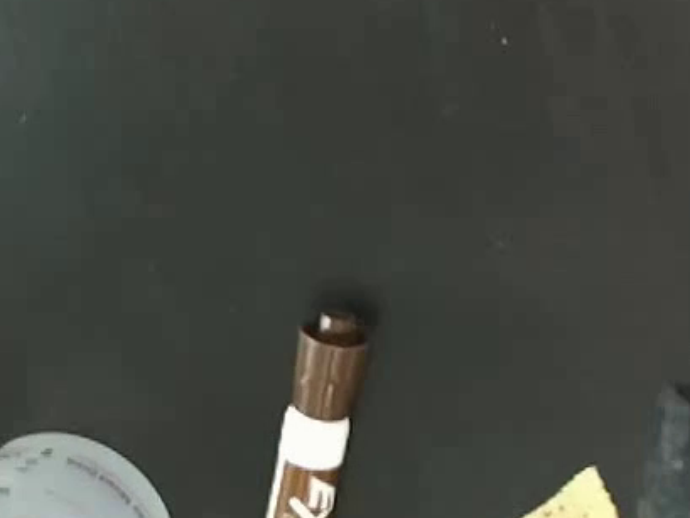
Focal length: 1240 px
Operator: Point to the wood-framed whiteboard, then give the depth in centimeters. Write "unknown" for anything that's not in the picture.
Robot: unknown
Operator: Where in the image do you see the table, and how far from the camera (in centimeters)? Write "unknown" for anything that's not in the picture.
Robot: <169, 169>, 33.2 cm
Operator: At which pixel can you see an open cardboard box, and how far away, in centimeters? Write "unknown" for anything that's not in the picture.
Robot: unknown
